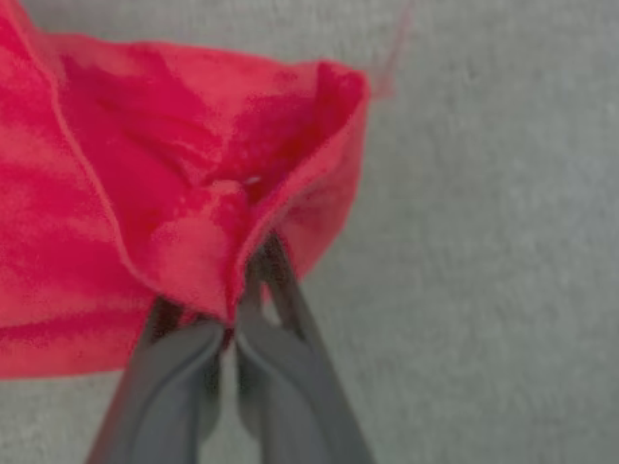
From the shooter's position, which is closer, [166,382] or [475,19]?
[166,382]

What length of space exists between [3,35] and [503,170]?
0.121m

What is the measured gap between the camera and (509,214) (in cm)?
15.9

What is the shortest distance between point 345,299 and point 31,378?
0.075 meters

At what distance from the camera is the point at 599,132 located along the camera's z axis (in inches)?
6.43

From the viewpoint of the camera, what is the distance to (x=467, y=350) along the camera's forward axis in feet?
0.515

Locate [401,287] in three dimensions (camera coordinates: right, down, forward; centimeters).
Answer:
(2.1, 1.2, 15.5)

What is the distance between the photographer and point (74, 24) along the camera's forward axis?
14.8 centimetres

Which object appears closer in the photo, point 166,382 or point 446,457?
point 166,382

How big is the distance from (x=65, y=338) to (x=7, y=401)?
2.0cm

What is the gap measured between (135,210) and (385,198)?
6.0 centimetres

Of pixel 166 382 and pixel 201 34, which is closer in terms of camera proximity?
pixel 166 382

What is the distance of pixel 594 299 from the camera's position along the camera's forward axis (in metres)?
0.161

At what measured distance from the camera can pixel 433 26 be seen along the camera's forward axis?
15.9cm

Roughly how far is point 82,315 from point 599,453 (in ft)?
0.401

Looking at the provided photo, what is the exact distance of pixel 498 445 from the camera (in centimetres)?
15.7

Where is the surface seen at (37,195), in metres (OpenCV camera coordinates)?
(-0.062, -0.008, 0.144)

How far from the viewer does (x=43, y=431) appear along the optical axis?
0.146 meters

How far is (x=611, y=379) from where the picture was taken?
0.528ft

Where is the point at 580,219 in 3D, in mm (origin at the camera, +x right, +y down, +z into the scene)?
(62, -3, 162)

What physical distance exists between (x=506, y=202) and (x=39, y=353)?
0.373ft
